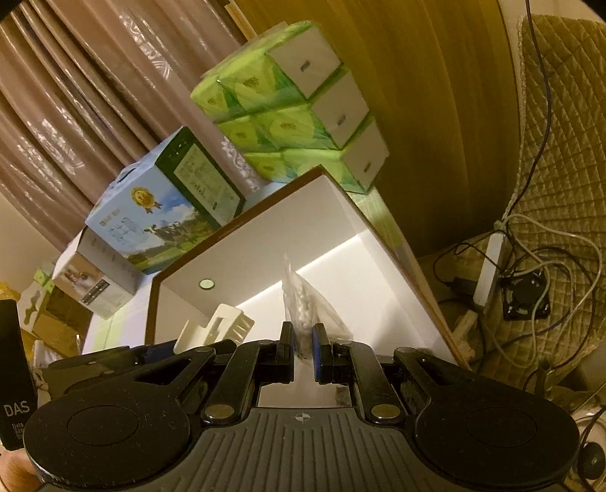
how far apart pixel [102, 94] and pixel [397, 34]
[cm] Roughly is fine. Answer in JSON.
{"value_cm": 127}

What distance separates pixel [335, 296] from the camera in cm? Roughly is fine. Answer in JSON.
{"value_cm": 32}

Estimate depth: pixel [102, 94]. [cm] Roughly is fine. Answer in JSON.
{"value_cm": 89}

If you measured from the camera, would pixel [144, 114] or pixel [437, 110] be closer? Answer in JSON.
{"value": "pixel [437, 110]"}

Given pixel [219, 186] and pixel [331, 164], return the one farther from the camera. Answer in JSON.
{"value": "pixel [219, 186]"}

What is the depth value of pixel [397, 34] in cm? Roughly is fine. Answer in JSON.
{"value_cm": 36}

